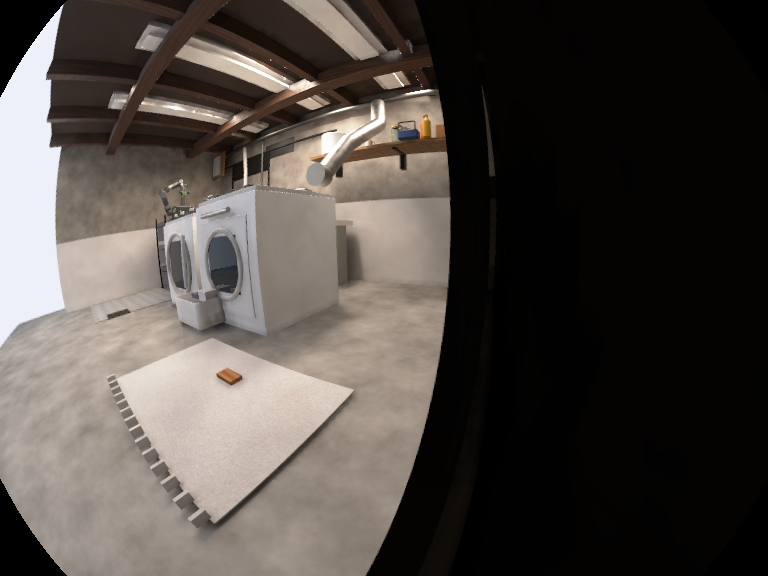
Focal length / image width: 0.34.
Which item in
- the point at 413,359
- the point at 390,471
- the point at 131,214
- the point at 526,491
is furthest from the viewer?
the point at 131,214

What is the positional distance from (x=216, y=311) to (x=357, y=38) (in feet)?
8.872

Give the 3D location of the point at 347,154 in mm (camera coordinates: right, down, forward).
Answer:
(-349, -1276, 2228)

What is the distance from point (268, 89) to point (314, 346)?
3.107m

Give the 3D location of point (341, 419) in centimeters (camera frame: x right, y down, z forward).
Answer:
(-16.5, 51.0, 90.5)

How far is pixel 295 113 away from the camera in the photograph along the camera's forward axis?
3.263m

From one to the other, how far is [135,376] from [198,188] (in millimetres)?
4500

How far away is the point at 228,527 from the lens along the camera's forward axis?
38.0 centimetres

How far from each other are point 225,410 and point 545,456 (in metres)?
1.126

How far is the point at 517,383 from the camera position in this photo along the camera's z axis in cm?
34.3

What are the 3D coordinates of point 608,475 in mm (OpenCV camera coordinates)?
(90, 75, 55)

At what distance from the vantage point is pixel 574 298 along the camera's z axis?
149mm

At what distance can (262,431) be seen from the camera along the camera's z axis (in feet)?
2.536

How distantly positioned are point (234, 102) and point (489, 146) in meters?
3.110

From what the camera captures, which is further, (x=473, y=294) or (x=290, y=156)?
(x=290, y=156)

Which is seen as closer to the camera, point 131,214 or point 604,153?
point 604,153

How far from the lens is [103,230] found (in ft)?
7.448

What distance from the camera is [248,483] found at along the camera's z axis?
53.6 cm

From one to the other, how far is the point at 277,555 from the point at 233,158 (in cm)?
581.9

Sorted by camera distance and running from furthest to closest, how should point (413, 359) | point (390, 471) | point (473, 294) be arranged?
point (413, 359)
point (390, 471)
point (473, 294)

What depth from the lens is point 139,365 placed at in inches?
41.75

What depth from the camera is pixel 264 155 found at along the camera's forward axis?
383.0cm

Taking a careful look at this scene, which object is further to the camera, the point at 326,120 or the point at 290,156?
the point at 290,156
